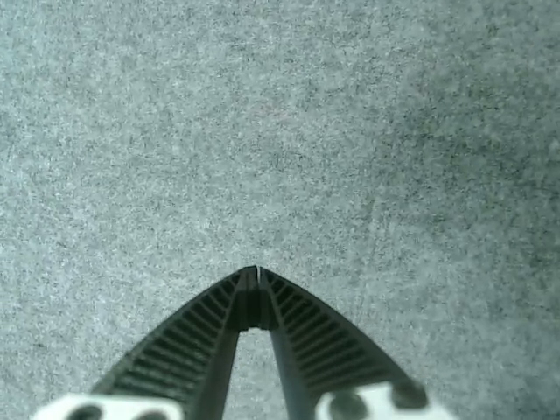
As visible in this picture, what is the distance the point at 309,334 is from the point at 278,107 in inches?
7.53

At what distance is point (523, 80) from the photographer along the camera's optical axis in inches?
9.22

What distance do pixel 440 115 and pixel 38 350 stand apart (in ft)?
1.10

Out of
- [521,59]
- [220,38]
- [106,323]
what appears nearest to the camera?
[521,59]

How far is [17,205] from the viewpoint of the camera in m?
0.30

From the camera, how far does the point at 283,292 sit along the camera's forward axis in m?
0.12

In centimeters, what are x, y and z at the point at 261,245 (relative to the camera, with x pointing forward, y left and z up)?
(26.8, 1.2, -2.4)

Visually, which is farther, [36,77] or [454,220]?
[36,77]

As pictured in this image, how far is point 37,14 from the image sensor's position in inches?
11.45

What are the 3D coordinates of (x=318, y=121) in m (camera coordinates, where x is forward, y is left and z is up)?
(0.256, -0.026, 0.058)

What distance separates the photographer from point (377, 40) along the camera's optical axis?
248 millimetres

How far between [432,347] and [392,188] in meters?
0.10

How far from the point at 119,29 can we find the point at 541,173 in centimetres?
29.1

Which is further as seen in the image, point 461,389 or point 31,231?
point 31,231

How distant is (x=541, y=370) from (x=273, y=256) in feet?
0.58

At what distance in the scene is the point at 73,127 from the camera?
11.45 inches

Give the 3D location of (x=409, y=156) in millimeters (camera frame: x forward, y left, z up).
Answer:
(247, -82, 34)

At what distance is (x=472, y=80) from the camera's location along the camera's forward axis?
23.9 centimetres

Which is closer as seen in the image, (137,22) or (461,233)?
(461,233)

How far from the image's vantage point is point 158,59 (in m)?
0.28

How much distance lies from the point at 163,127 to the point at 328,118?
116 millimetres

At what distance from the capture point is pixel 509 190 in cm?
23.8

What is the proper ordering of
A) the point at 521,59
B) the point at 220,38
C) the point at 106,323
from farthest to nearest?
the point at 106,323 → the point at 220,38 → the point at 521,59
